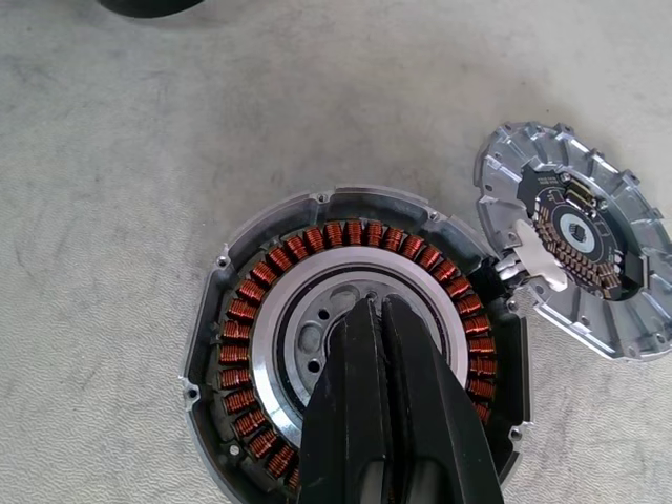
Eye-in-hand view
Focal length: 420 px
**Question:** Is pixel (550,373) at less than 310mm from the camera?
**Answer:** Yes

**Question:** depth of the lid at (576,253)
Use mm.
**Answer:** 135mm

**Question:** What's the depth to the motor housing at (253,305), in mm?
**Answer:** 112mm

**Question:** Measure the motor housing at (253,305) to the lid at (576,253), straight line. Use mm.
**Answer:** 106mm

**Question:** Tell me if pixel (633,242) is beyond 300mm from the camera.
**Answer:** No

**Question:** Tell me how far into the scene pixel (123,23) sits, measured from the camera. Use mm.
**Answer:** 163mm

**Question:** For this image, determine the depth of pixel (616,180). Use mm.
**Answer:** 159mm

